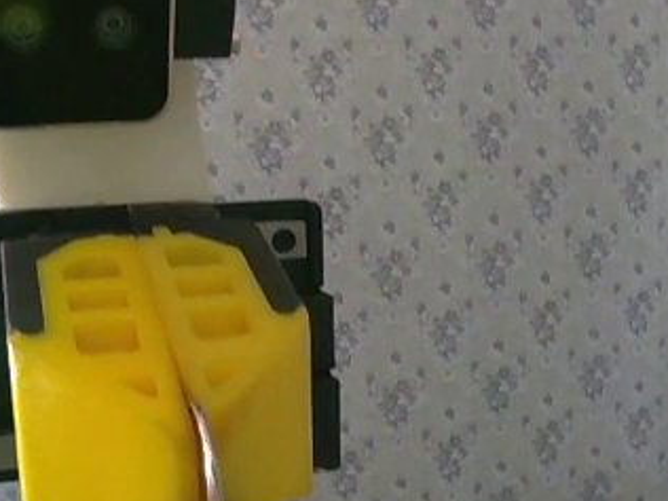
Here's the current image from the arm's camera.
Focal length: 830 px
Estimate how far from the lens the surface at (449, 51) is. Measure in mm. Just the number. 849
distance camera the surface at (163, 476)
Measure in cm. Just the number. 11.0
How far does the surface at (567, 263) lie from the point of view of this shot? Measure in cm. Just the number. 90.5
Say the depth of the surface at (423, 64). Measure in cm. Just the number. 83.8
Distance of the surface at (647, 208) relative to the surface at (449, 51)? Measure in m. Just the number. 0.285
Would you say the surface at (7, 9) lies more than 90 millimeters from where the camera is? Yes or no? Yes
